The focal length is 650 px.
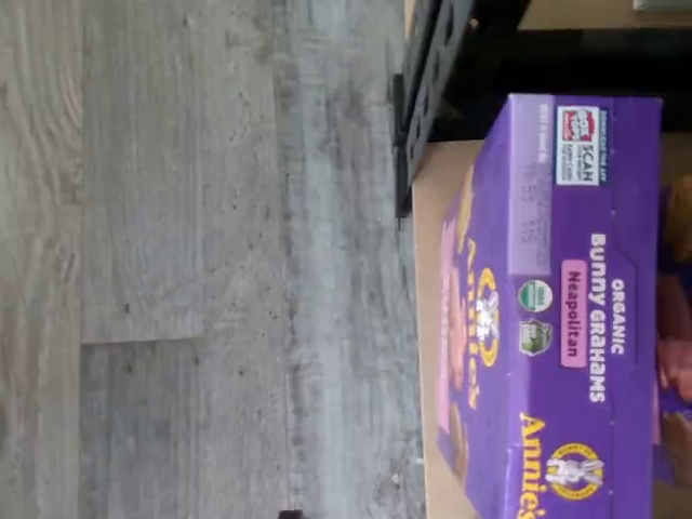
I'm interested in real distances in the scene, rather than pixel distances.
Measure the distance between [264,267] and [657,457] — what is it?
27.9 cm

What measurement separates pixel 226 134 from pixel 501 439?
0.350 m

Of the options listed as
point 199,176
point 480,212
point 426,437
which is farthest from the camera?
point 199,176

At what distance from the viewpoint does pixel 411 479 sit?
45.2 cm

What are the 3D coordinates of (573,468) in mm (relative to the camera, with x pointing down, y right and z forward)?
(56, 62, 188)

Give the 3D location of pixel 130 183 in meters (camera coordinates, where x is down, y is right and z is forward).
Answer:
(-0.064, -0.164, 0.477)

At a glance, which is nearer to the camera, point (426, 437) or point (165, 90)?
point (426, 437)

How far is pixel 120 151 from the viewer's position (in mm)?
480

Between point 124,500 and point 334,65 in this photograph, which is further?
point 334,65

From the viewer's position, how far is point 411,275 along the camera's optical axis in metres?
0.473

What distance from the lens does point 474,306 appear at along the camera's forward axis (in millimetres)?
249

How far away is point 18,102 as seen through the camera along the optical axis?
1.588 ft

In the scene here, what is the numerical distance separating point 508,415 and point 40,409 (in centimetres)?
37.2

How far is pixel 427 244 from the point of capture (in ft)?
1.313

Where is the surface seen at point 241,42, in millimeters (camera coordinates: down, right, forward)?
(-172, -86, 494)

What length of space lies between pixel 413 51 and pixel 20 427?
35.9 cm

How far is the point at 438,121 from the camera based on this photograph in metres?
0.391

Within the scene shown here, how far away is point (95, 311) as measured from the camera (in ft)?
1.519

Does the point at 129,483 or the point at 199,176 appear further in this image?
the point at 199,176

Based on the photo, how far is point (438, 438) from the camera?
0.365m

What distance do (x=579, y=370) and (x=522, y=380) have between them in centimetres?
1.6

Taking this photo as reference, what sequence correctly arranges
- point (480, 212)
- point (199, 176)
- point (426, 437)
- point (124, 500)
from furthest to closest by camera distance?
1. point (199, 176)
2. point (124, 500)
3. point (426, 437)
4. point (480, 212)

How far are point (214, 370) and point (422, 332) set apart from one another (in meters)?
0.156
